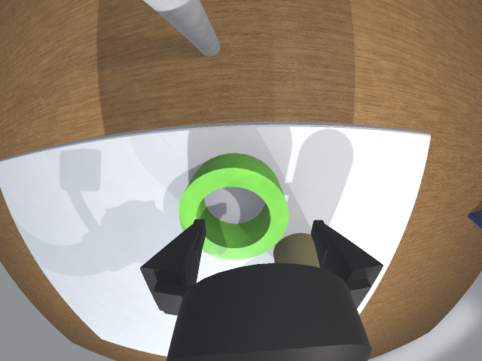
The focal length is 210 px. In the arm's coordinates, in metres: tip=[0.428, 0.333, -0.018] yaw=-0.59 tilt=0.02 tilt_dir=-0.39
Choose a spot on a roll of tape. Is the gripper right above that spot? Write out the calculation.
Roll of tape: pixel (236, 234)
Going straight down, the gripper lands at: (255, 188)
Offset right in the picture ≈ -0.019 m
Offset up in the picture ≈ -0.074 m
Picture right, in the arm's axes = (cos(yaw), sin(yaw)) = (cos(-0.59), sin(-0.59)) = (0.831, -0.556)
Picture up, in the arm's axes = (-sin(yaw), cos(yaw)) = (0.556, 0.831)
Move = offset right × picture right + offset up × picture up = -0.019 × (0.831, -0.556) + (-0.074) × (0.556, 0.831) = (-0.057, -0.051) m
Target = tip + move = (0.428, 0.333) + (-0.057, -0.051) = (0.371, 0.282) m
Distance to move = √((-0.057)² + (-0.051)²) = 0.076 m
Lined up (within 0.02 m)? 0.076 ≥ 0.02, so no
